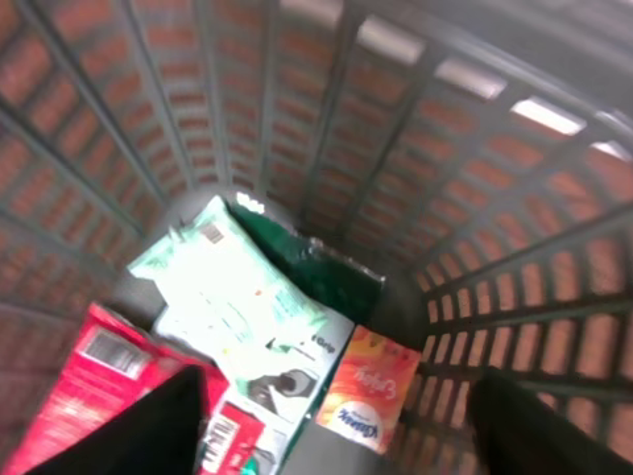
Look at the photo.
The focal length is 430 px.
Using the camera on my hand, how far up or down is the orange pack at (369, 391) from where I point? down 0.163 meters
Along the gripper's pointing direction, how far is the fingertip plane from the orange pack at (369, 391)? 0.158 meters
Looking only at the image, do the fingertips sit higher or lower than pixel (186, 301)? lower
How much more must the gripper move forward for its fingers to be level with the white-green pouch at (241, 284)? 0.191 meters
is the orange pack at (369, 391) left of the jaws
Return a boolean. false
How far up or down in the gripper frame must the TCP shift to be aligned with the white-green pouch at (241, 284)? down 0.093 meters
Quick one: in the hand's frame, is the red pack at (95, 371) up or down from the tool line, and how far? down 0.125 meters
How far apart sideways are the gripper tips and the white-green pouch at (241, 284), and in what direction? left 0.067 meters
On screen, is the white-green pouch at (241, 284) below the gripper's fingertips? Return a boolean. false
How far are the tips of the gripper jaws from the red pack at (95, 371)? 0.241 meters
